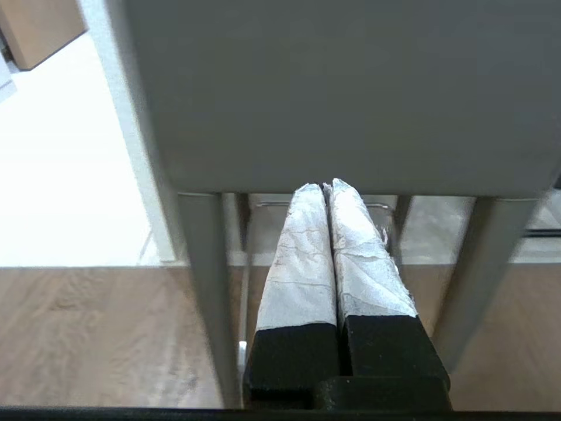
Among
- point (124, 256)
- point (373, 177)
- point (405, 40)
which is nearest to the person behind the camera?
point (405, 40)

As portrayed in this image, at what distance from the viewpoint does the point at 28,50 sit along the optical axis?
2.051 m

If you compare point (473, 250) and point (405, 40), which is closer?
point (405, 40)

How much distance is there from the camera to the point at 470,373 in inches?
30.87

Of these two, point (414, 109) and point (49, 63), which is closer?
point (414, 109)

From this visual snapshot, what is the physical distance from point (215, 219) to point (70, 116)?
1.579m

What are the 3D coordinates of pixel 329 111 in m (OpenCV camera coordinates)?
(0.040, -0.080, 0.308)

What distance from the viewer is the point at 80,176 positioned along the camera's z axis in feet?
4.314

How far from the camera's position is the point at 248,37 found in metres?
0.272

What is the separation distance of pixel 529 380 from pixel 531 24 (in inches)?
31.12

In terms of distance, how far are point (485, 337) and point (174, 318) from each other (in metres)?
0.719

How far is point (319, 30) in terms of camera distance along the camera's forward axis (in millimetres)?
267

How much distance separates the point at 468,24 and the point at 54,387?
92.0 centimetres

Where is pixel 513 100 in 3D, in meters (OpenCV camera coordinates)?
(0.185, -0.087, 0.293)

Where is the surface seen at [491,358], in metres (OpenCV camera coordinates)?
(0.463, 0.324, 0.808)

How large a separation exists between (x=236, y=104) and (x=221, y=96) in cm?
1.4

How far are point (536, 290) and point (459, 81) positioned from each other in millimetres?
890

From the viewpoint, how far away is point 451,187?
35.3 cm

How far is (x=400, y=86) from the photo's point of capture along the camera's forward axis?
11.43 inches

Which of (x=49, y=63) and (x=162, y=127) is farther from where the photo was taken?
(x=49, y=63)

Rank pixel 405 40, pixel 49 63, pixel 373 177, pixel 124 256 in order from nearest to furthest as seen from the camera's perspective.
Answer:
pixel 405 40 → pixel 373 177 → pixel 124 256 → pixel 49 63

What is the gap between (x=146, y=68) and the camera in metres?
0.292

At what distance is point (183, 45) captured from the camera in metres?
0.279
